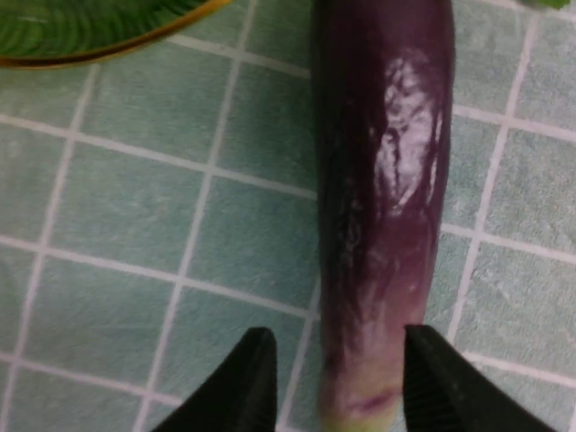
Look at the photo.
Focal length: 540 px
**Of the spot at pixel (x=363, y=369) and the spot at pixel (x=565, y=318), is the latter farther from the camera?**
Yes.

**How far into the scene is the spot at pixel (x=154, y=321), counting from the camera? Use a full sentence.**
The z-distance from the camera to the spot at pixel (x=154, y=321) is 0.192 meters.

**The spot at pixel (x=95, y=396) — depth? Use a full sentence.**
From the viewpoint of this photo, the spot at pixel (x=95, y=396) is 0.194 meters away.

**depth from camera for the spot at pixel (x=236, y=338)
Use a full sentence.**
The spot at pixel (x=236, y=338) sits 0.189 meters from the camera.

